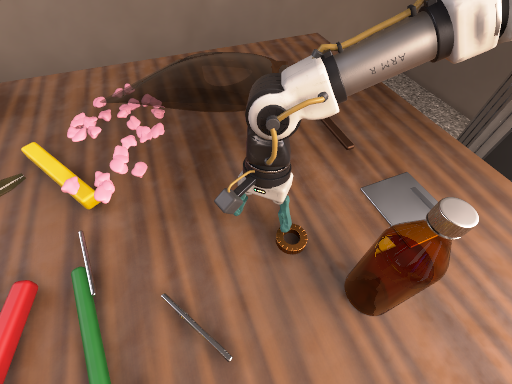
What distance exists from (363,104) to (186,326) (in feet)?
2.17

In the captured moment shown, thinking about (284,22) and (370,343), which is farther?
(284,22)

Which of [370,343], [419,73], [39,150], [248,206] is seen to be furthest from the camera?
[419,73]

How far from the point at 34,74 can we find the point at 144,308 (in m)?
1.59

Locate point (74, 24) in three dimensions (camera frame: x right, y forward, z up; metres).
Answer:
(-0.881, 1.273, 0.813)

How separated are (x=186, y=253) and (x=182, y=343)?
0.13 meters

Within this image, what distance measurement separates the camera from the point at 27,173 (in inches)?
20.66

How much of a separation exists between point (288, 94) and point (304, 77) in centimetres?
2.2

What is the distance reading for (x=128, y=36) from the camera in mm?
1394

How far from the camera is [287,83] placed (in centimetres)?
27.3

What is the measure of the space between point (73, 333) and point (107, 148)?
0.37 m

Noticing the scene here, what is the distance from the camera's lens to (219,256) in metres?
0.43

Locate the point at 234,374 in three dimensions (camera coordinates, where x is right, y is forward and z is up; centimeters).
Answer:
(-2.7, 33.1, -23.0)

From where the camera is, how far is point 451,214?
0.726 ft

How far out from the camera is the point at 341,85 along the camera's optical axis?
26.8cm

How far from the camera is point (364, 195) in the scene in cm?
51.1

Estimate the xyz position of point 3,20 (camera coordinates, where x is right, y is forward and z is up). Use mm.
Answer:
(-1125, 1169, 764)

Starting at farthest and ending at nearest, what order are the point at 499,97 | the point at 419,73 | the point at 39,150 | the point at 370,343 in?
the point at 419,73 > the point at 499,97 > the point at 39,150 > the point at 370,343

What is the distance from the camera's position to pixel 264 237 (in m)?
0.45

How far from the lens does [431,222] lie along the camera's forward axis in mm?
234

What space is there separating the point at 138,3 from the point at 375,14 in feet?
5.17

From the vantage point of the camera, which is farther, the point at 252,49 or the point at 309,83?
the point at 252,49

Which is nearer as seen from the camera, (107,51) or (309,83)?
(309,83)
